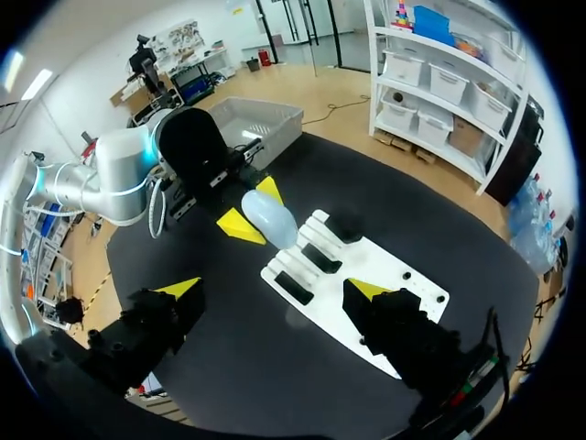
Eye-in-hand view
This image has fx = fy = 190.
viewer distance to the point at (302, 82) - 2393 mm
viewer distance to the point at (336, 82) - 2236 mm
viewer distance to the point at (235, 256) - 341 mm
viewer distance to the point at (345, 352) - 217 mm
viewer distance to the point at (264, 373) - 222 mm
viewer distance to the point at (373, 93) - 1167 mm
